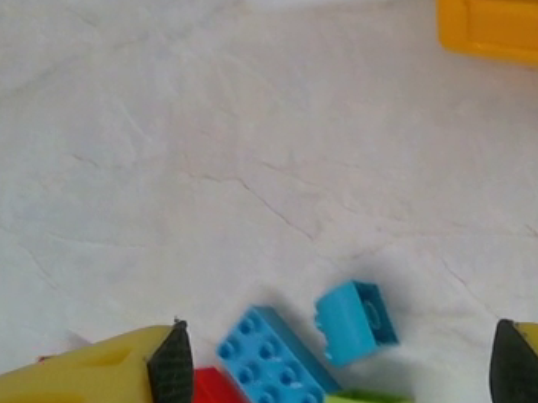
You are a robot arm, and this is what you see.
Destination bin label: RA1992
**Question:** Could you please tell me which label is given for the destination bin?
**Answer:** RA1992

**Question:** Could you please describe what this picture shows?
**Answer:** It shows a few blue, red and green toy bricks on a pale, marble-like surface, with part of a yellow-orange object at the top right and gripper fingers at the lower edges.

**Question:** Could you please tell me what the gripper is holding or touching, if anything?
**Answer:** The gripper doesn't appear to be holding anything.

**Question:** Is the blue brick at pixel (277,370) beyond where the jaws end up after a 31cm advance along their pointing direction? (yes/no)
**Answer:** No

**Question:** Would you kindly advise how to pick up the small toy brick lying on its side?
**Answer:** Grip it gently by opposite sides.

